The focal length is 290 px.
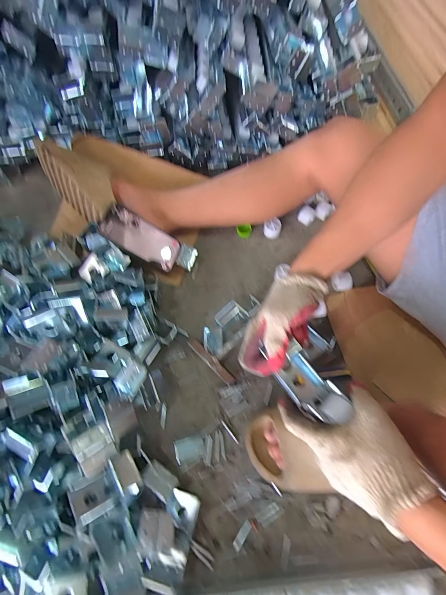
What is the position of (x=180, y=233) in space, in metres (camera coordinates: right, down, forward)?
(-0.089, -0.134, 0.604)

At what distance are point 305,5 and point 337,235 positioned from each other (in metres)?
0.553

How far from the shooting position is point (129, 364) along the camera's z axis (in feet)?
1.417

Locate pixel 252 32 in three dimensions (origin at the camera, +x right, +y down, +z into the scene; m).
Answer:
(0.062, -0.559, 0.604)

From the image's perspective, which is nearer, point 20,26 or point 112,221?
point 112,221

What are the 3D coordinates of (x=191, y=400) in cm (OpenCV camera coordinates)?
(-5.3, 17.4, 48.5)

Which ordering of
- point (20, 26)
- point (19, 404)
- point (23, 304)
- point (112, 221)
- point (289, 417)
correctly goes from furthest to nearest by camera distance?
1. point (20, 26)
2. point (112, 221)
3. point (23, 304)
4. point (19, 404)
5. point (289, 417)

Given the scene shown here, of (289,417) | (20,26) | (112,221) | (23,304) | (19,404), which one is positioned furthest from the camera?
(20,26)

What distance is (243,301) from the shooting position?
56.7 centimetres

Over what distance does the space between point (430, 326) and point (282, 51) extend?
56.2 cm

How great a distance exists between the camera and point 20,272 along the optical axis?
56.6cm

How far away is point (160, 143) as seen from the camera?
0.597 metres

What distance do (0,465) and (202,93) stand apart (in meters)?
0.678

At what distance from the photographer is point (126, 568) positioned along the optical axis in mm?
345

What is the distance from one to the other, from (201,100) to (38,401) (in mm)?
581

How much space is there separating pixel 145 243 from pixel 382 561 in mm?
602

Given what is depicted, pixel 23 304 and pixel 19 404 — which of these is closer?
pixel 19 404

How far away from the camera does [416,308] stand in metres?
0.440

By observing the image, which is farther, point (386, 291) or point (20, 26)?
point (20, 26)

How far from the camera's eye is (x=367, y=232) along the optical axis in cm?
34.6

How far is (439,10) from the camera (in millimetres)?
1201

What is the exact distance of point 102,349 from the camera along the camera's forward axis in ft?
1.504

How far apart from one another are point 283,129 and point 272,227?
0.195 metres
